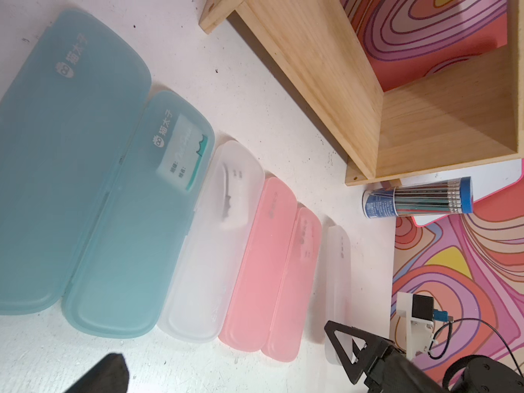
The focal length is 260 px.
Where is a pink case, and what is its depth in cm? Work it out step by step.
Position in the image: (246, 329)
Opposite edges: (239, 349), (287, 187)
Span in the image = √((287 − 239)² + (349 − 187)²) = 169 px
Physical span ≈ 21.5 cm
Distance = focal length × physical span ÷ span in the image = 260 × 21.5 ÷ 169 = 33.1 cm
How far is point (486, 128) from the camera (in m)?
0.40
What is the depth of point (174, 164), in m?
0.25
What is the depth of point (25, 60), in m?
0.19
